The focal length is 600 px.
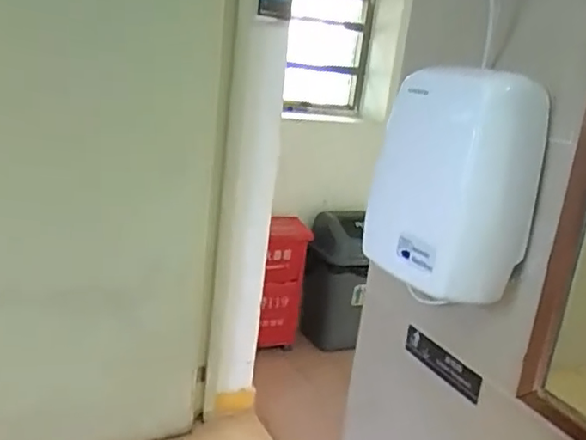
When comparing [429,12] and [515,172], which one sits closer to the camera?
[515,172]

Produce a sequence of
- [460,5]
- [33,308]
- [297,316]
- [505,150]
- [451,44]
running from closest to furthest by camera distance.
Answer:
1. [505,150]
2. [460,5]
3. [451,44]
4. [33,308]
5. [297,316]

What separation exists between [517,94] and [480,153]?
70 millimetres

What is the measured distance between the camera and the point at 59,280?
174.9 cm

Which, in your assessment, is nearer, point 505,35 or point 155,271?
point 505,35

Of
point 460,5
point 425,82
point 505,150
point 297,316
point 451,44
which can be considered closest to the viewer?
point 505,150

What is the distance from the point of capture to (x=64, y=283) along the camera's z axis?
1742 millimetres

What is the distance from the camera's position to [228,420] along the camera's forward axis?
1.94 m

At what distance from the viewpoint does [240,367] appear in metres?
2.03

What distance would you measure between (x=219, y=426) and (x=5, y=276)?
79.9 cm

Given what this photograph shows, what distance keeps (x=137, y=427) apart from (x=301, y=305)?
36.43 inches

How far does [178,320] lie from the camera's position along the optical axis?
179.5cm

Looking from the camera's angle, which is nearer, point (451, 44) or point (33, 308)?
point (451, 44)

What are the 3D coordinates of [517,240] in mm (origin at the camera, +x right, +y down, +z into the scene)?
(248, 22, 660)

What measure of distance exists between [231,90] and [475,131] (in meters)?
1.68

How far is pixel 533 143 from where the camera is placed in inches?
25.50

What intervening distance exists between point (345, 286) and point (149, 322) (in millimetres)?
903

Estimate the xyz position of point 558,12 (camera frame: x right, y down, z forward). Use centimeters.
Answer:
(31.3, -24.4, 70.4)

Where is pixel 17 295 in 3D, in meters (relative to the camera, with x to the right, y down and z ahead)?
(-0.768, 0.210, 1.668)

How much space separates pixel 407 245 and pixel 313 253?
5.675 ft

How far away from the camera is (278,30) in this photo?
1.92 metres

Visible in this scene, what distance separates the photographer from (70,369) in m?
1.69

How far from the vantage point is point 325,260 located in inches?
93.61
